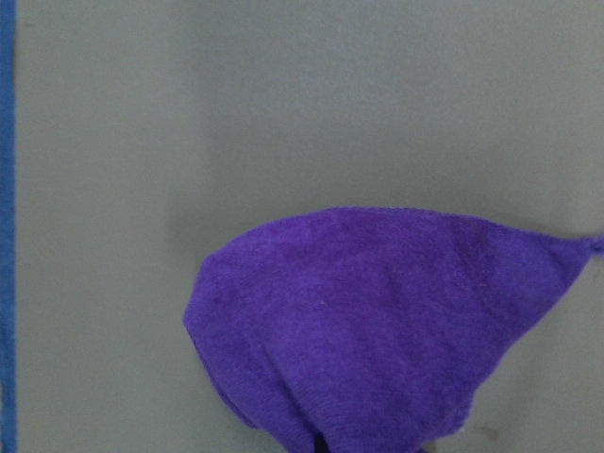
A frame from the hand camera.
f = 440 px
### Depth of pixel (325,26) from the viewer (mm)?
That's 218 mm.

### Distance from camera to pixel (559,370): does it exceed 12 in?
no

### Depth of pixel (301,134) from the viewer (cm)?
Looks like 22.2 cm.

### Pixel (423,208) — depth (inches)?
Its depth is about 8.8 in.

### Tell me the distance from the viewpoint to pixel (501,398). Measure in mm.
The depth is 229 mm.

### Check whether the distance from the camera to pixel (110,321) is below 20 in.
yes

